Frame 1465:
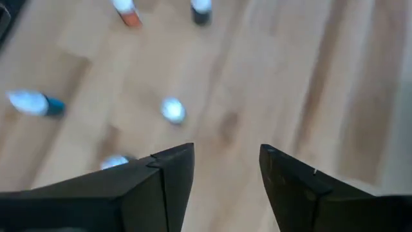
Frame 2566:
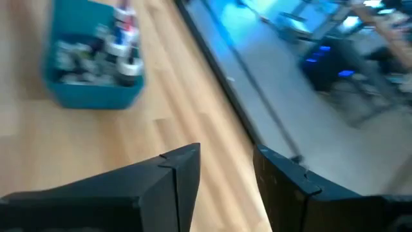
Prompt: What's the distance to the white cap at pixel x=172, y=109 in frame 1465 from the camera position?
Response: 17.2 cm, roughly.

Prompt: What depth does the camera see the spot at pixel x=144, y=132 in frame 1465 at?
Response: Roughly 20.4 cm.

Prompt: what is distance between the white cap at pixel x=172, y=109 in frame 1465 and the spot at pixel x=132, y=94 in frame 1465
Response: Approximately 6.3 cm.

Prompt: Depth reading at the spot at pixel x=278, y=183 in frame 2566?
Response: 7.6 cm from the camera.

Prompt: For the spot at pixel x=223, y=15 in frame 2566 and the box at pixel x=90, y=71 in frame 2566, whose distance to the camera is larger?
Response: The spot at pixel x=223, y=15 in frame 2566 is the more distant one.

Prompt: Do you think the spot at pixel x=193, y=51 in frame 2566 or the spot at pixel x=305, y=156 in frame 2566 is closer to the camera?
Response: The nearer one is the spot at pixel x=193, y=51 in frame 2566.

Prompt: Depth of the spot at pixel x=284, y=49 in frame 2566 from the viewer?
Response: Somewhere near 279.8 cm.

